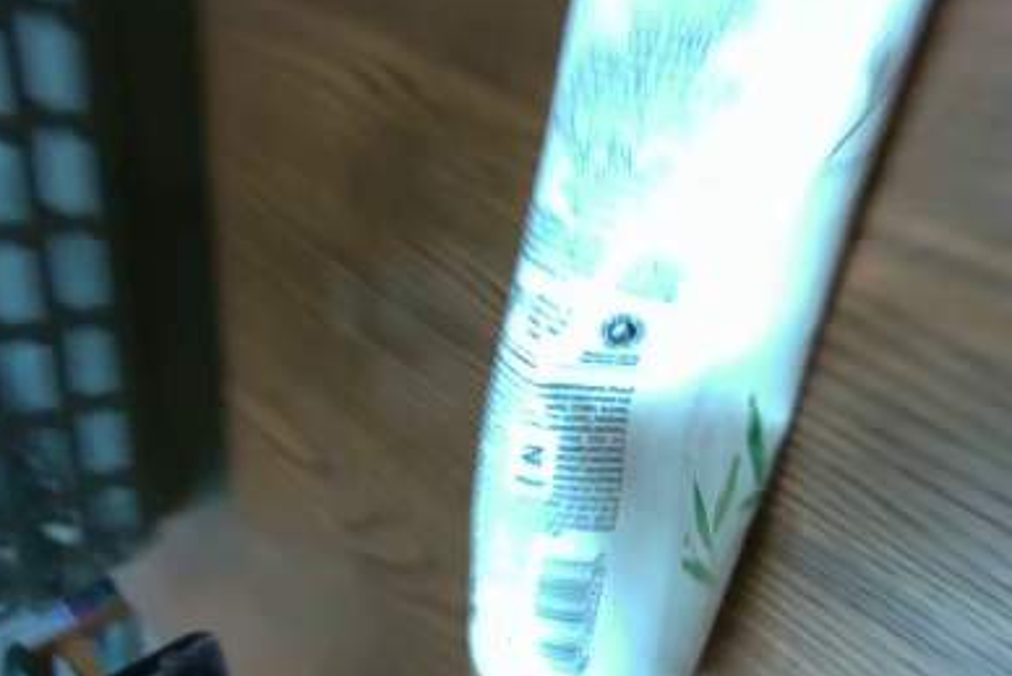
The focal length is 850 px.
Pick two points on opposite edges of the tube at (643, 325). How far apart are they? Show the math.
Physical span ≈ 5.7 cm
Edges: (515, 282), (799, 378)
Span in pixels = √((799 − 515)² + (378 − 282)²) = 300 px
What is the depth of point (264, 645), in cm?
41.2
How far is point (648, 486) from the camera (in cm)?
16.0
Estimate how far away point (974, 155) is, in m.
0.141
